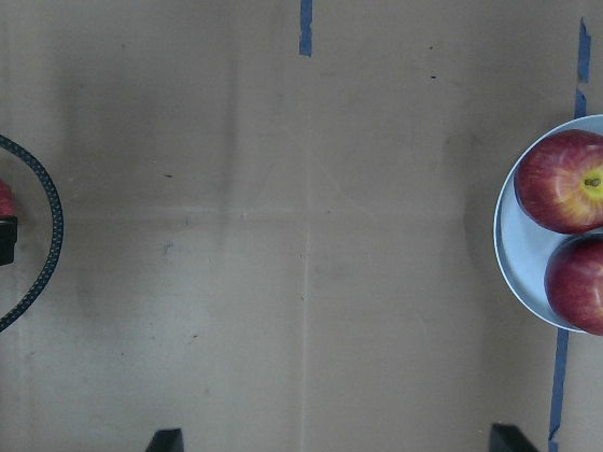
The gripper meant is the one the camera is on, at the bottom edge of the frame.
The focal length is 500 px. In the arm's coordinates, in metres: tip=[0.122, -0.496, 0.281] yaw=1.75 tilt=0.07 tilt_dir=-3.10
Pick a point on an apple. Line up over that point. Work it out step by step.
Apple: pixel (572, 180)
Going straight down, the gripper lands at: (308, 309)
Offset right in the image ≈ 0.188 m
Offset up in the image ≈ 0.101 m
Image right, in the arm's axes = (cos(yaw), sin(yaw)) = (cos(1.75), sin(1.75)) = (-0.178, 0.984)
Image up, in the arm's axes = (-sin(yaw), cos(yaw)) = (-0.984, -0.178)
Move = offset right × image right + offset up × image up = 0.188 × (-0.178, 0.984) + 0.101 × (-0.984, -0.178) = (-0.133, 0.167) m
Target = tip + move = (0.122, -0.496) + (-0.133, 0.167) = (-0.011, -0.329) m
Length of the move = √((-0.133)² + 0.167²) = 0.213 m
Lined up before the move (within 0.02 m)? 0.213 ≥ 0.02, so no
